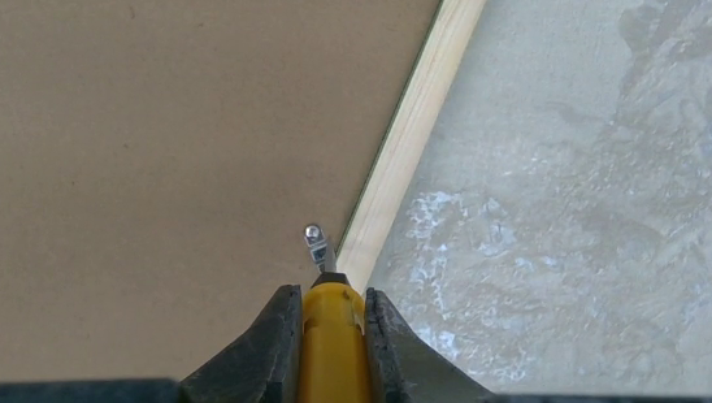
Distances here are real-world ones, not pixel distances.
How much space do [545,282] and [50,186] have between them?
0.693 ft

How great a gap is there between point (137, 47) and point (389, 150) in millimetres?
106

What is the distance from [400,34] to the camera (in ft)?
0.740

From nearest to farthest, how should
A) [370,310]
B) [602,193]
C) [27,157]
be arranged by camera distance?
[370,310] < [27,157] < [602,193]

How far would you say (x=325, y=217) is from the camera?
0.232 meters

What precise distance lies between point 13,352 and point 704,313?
0.302 m

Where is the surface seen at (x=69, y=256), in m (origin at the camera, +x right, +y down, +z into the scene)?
(-0.116, 0.022, 0.225)

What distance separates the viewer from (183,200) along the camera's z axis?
225mm

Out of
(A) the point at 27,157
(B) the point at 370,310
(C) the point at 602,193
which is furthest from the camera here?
(C) the point at 602,193

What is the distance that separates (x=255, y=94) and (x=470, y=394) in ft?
0.553

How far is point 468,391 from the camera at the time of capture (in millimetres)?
81

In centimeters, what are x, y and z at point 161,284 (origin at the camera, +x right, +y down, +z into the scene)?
(-8.0, 3.4, 22.9)

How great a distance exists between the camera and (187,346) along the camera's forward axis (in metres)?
0.234

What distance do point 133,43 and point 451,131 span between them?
13.2 centimetres

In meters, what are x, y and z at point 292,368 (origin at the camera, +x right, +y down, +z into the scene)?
(-0.011, 0.028, 0.095)

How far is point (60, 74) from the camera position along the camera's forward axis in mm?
215

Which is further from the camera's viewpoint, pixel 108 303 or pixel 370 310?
pixel 108 303

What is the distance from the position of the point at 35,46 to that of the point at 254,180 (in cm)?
9.8

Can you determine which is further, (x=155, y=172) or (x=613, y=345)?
(x=613, y=345)

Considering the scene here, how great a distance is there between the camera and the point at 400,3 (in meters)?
0.224

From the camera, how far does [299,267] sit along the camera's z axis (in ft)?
0.765

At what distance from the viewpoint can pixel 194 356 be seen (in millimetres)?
235

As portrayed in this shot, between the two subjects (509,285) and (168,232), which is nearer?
(168,232)
